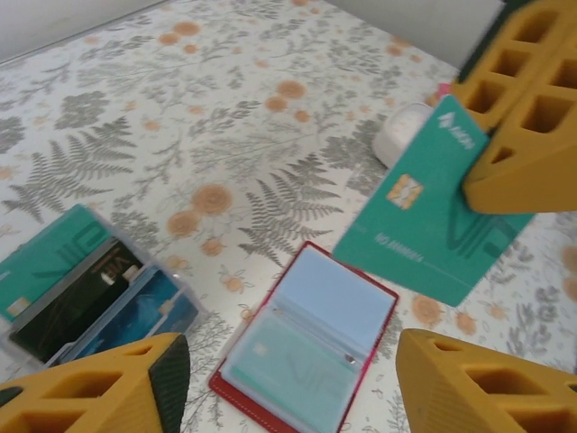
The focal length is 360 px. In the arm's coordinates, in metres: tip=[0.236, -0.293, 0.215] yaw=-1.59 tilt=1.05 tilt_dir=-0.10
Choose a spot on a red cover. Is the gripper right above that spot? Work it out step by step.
Red cover: at (219, 385)
Going straight down, the gripper lands at: (256, 421)
Offset right in the image ≈ -0.029 m
Offset up in the image ≈ 0.023 m
Image right, in the arm's axes = (cos(yaw), sin(yaw)) = (cos(-1.59), sin(-1.59)) = (-0.019, -1.000)
Image up, in the arm's axes = (-sin(yaw), cos(yaw)) = (1.000, -0.019)
Move = offset right × image right + offset up × image up = -0.029 × (-0.019, -1.000) + 0.023 × (1.000, -0.019) = (0.024, 0.029) m
New position = tip + move = (0.236, -0.293) + (0.024, 0.029) = (0.260, -0.264) m
Distance to move = √(0.024² + 0.029²) = 0.038 m
Lined up (within 0.02 m)? 0.038 ≥ 0.02, so no
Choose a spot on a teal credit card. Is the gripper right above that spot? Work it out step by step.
Teal credit card: at (417, 236)
Going straight down, the gripper lands at: (256, 421)
Offset right in the image ≈ 0.040 m
Offset up in the image ≈ 0.035 m
Image right, in the arm's axes = (cos(yaw), sin(yaw)) = (cos(-1.59), sin(-1.59)) = (-0.019, -1.000)
Image up, in the arm's axes = (-sin(yaw), cos(yaw)) = (1.000, -0.019)
Move = offset right × image right + offset up × image up = 0.040 × (-0.019, -1.000) + 0.035 × (1.000, -0.019) = (0.034, -0.041) m
New position = tip + move = (0.236, -0.293) + (0.034, -0.041) = (0.270, -0.334) m
Distance to move = √(0.034² + (-0.041)²) = 0.053 m
Lined up (within 0.02 m)? 0.053 ≥ 0.02, so no
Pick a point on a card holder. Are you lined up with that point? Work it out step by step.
Card holder: at (283, 364)
Going straight down, the gripper lands at: (256, 421)
Offset right in the image ≈ 0.020 m
Offset up in the image ≈ 0.039 m
Image right, in the arm's axes = (cos(yaw), sin(yaw)) = (cos(-1.59), sin(-1.59)) = (-0.019, -1.000)
Image up, in the arm's axes = (-sin(yaw), cos(yaw)) = (1.000, -0.019)
Move = offset right × image right + offset up × image up = 0.020 × (-0.019, -1.000) + 0.039 × (1.000, -0.019) = (0.039, -0.021) m
New position = tip + move = (0.236, -0.293) + (0.039, -0.021) = (0.275, -0.314) m
Distance to move = √(0.039² + (-0.021)²) = 0.044 m
Lined up (within 0.02 m)? 0.044 ≥ 0.02, so no
